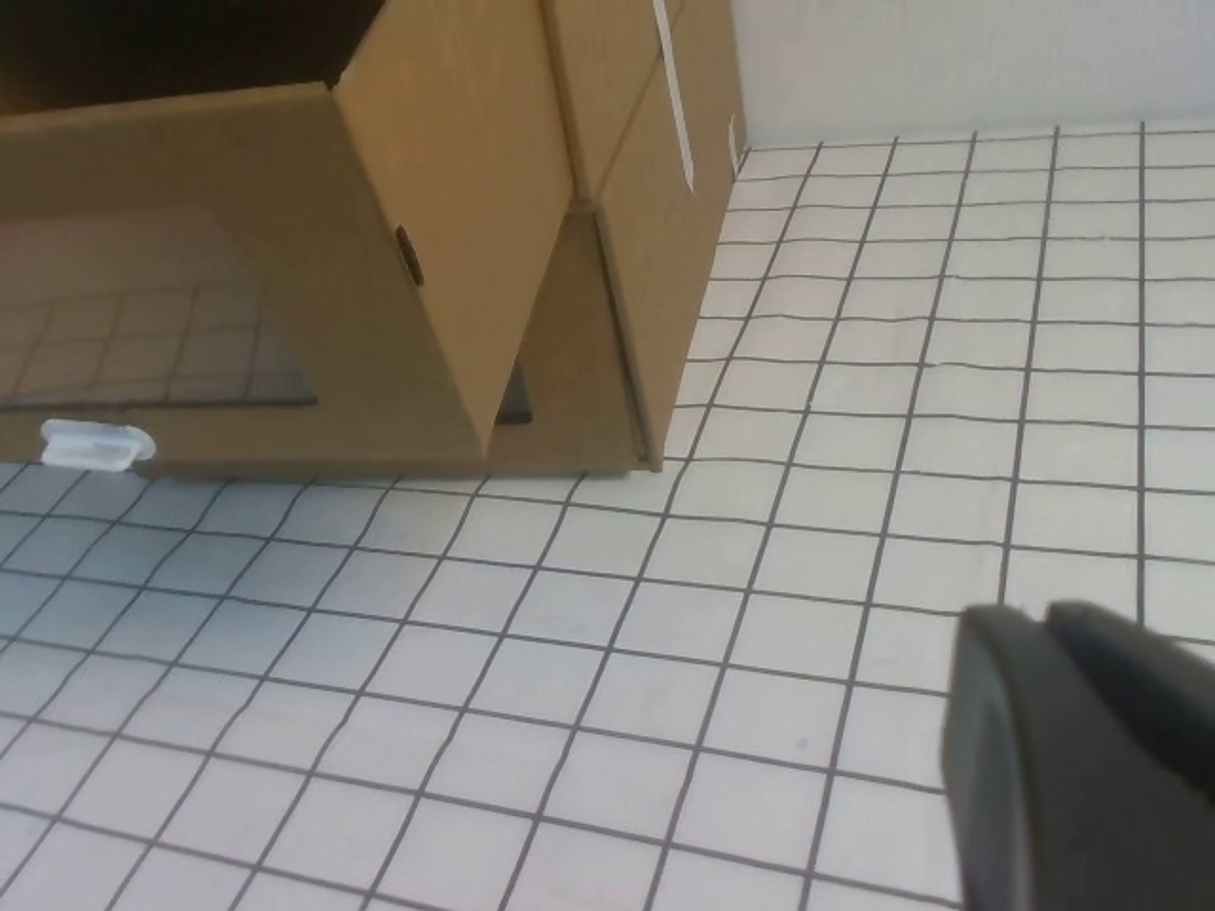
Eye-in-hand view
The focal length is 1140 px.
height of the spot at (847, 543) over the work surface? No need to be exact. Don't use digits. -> zero centimetres
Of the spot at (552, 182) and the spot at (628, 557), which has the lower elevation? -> the spot at (628, 557)
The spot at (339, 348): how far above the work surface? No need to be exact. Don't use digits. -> seventeen centimetres
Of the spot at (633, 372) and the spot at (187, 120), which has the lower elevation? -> the spot at (633, 372)
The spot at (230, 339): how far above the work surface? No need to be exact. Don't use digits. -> seventeen centimetres
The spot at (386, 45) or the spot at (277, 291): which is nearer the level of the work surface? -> the spot at (277, 291)
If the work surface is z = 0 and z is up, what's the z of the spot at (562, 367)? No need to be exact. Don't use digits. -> seven centimetres
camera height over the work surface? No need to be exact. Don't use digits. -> thirty-four centimetres
